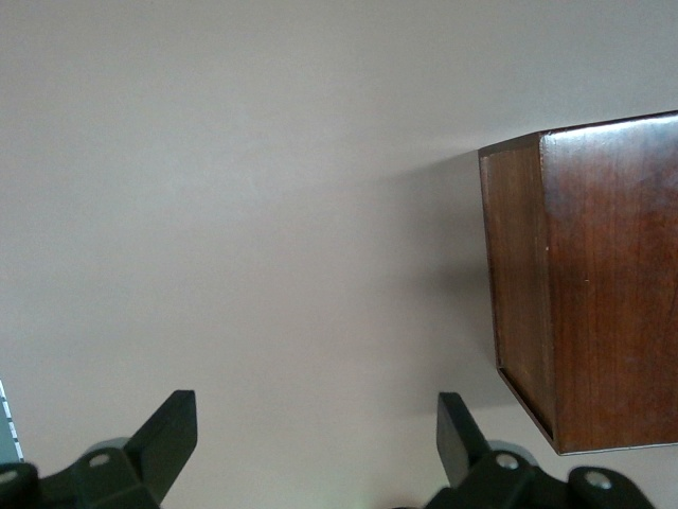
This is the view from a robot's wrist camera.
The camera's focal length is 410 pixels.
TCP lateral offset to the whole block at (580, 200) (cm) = right 24.0
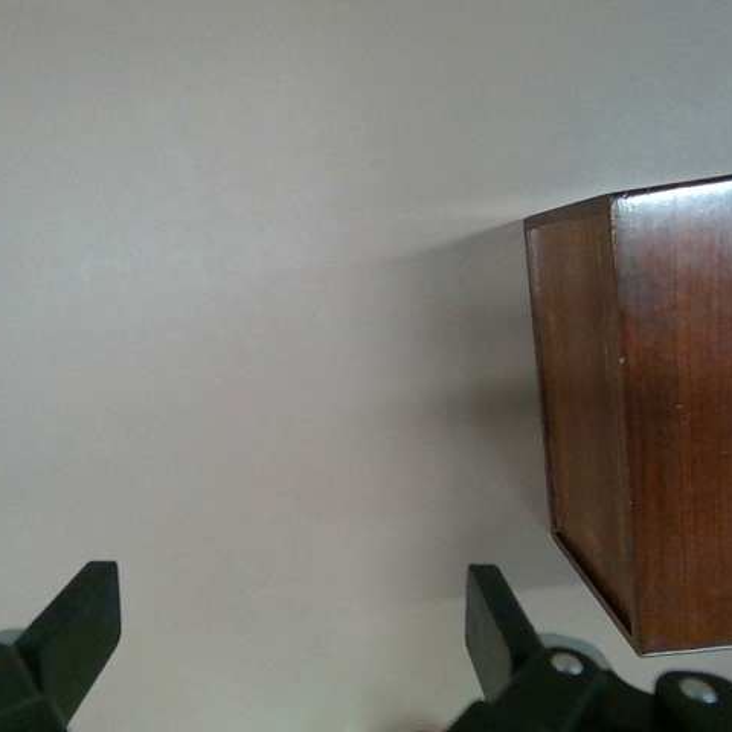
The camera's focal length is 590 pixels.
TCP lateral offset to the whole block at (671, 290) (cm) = right 24.2
